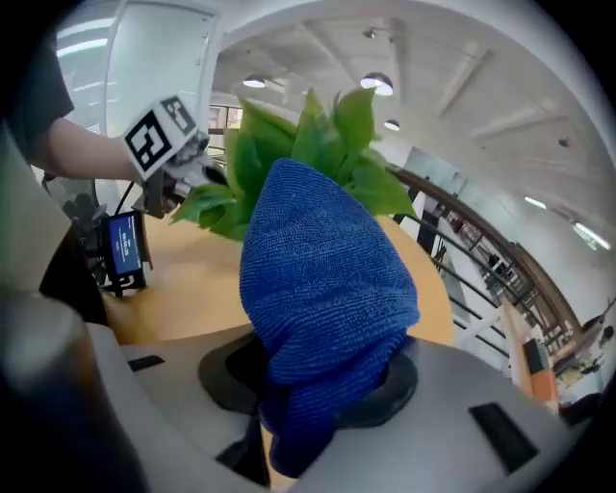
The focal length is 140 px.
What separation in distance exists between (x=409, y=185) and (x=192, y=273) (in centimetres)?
99.4

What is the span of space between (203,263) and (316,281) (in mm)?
260

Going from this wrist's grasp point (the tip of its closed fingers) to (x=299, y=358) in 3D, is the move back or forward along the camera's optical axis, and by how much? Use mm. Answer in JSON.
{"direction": "back", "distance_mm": 51}

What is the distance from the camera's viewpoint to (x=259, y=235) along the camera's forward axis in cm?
7.3

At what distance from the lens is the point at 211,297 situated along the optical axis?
20.2 centimetres

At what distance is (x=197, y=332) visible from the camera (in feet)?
0.528

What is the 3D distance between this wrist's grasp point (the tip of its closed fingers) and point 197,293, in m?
0.196

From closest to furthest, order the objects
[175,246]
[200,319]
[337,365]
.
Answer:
[337,365], [200,319], [175,246]

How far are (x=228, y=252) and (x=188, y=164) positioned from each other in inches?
6.82

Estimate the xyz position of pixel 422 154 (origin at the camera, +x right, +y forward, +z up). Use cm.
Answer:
(346.5, 331.6, 287.1)

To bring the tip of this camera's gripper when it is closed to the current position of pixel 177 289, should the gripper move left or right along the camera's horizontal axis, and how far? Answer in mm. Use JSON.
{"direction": "left", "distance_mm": 210}

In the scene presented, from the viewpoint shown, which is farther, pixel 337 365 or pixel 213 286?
pixel 213 286

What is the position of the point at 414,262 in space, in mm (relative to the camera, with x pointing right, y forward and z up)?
(356, 426, -46)

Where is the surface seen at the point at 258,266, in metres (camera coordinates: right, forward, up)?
(-0.025, 0.069, -0.009)

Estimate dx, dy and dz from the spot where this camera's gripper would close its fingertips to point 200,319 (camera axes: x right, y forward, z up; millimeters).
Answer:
(-152, 68, -51)

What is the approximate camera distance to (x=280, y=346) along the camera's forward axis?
62 millimetres

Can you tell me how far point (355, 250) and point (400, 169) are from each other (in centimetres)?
89.9

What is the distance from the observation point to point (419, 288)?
1.097 feet

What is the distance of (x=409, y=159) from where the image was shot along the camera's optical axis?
11.895 feet

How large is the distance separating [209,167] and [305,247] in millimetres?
216

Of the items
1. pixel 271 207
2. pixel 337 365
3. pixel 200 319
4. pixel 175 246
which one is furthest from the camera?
pixel 175 246

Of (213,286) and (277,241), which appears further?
(213,286)

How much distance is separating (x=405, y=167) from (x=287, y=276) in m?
5.585

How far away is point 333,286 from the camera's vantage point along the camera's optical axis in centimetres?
6.6

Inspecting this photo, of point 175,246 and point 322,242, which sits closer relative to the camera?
point 322,242

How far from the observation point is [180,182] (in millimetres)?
133

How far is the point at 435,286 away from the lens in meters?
0.362
